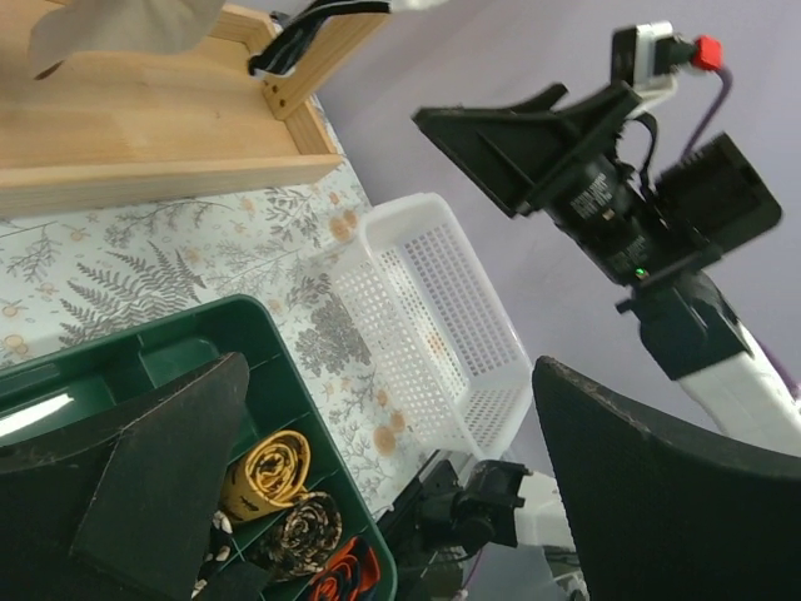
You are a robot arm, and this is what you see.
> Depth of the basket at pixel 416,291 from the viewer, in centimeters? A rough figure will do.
approximately 80 centimeters
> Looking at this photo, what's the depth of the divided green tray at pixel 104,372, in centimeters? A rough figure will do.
approximately 39 centimeters
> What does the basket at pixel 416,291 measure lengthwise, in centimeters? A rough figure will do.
approximately 35 centimeters
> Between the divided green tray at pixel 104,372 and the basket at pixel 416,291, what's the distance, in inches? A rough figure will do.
approximately 20 inches
